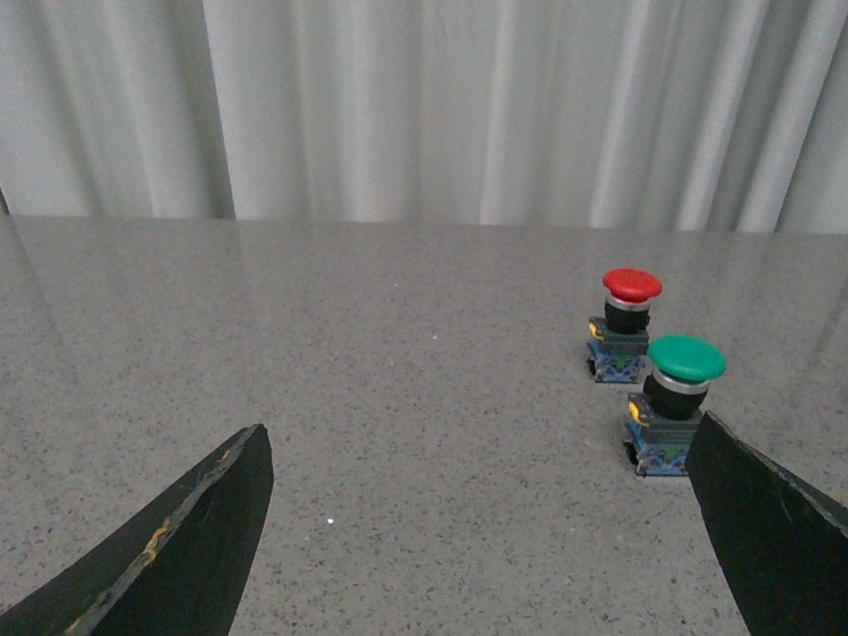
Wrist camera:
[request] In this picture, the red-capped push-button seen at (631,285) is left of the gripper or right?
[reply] Right
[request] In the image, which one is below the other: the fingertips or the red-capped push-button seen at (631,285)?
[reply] The fingertips
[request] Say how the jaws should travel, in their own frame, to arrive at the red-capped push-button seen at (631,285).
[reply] Right by 5.0 inches; down by 3.3 inches; forward by 9.2 inches
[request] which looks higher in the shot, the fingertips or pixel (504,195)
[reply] Pixel (504,195)
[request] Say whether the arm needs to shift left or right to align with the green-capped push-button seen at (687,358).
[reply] Right
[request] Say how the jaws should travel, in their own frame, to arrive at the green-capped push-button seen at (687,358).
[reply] Right by 5.0 inches; down by 3.3 inches; forward by 5.8 inches
